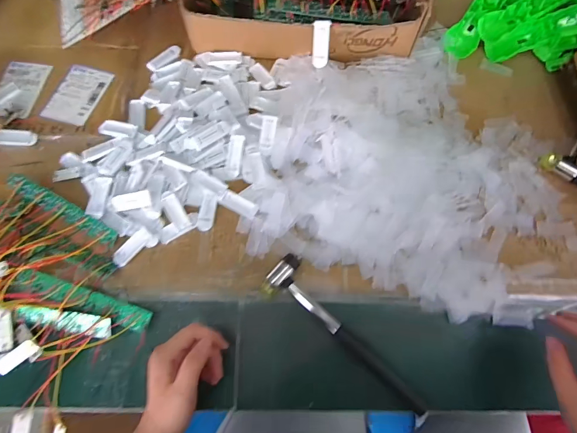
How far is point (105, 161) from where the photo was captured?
466 mm

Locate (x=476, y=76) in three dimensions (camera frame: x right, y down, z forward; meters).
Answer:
(0.305, -0.227, 0.540)

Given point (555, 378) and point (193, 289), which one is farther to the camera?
point (193, 289)

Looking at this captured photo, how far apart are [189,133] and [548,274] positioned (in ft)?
1.71

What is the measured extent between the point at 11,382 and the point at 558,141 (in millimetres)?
793

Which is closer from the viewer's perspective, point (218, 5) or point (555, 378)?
point (555, 378)

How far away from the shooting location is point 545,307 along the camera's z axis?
418 millimetres

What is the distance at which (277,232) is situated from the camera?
0.44m

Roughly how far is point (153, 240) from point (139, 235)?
20mm

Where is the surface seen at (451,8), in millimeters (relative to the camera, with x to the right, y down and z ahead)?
(298, -381, 611)

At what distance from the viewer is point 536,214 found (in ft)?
1.51

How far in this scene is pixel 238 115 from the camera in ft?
1.62

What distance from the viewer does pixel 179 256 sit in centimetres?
44.4

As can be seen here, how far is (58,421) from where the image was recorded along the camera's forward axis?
39.9cm

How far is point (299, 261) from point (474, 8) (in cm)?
49.9

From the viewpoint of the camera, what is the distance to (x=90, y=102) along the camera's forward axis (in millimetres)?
520

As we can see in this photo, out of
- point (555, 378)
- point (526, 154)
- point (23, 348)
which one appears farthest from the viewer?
point (526, 154)

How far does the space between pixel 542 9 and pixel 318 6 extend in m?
0.35

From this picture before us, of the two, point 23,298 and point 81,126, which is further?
point 81,126

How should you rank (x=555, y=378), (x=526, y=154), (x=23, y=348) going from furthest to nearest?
(x=526, y=154) → (x=23, y=348) → (x=555, y=378)

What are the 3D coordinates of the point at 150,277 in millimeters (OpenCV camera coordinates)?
(-180, 80, 436)

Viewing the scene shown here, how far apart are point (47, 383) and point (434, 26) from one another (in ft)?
2.52

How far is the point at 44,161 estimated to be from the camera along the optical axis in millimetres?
501
